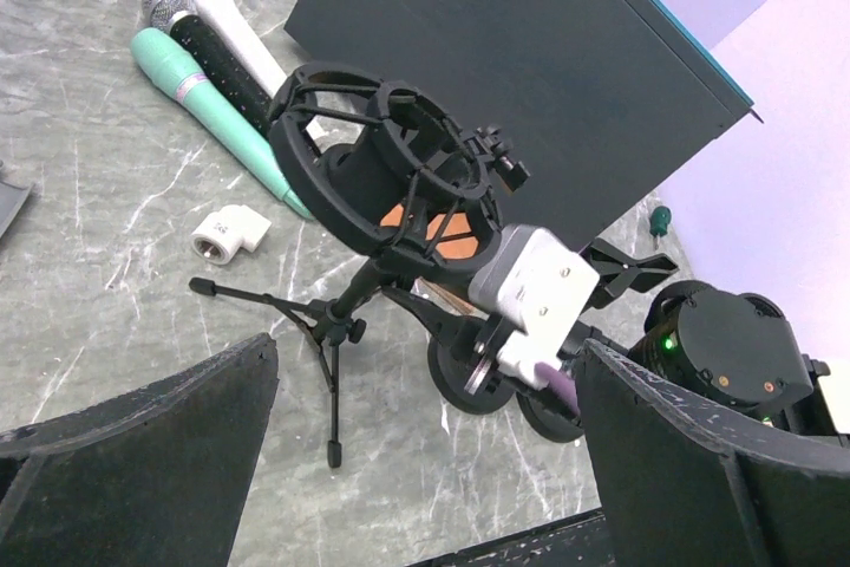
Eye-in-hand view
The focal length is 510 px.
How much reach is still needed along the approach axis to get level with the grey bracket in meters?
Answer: 0.211m.
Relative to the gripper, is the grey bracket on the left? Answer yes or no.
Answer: Yes.
